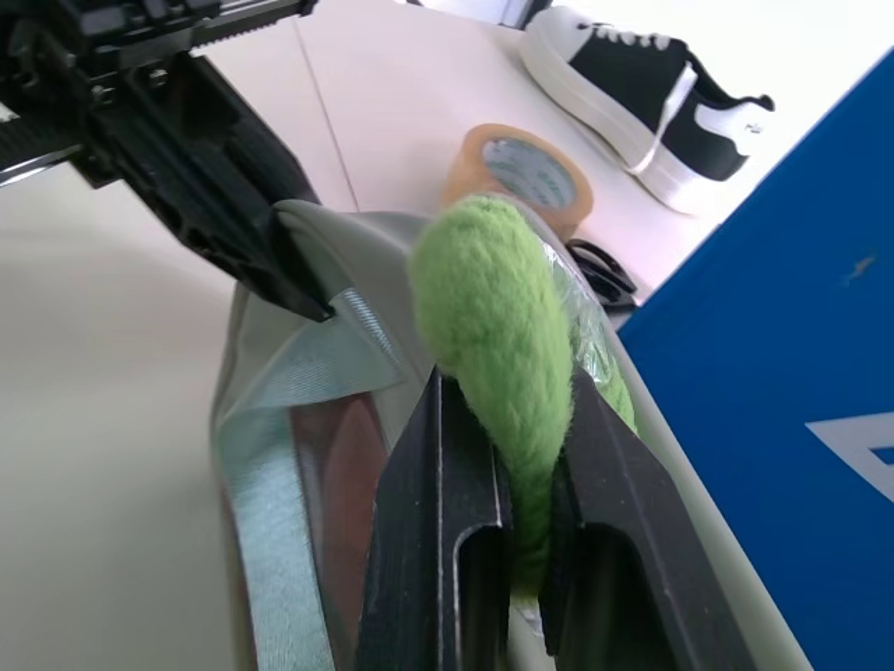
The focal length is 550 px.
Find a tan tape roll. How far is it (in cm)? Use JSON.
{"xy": [504, 160], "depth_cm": 39.4}
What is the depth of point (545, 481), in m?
0.063
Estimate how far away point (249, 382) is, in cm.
16.6
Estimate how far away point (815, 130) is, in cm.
22.2
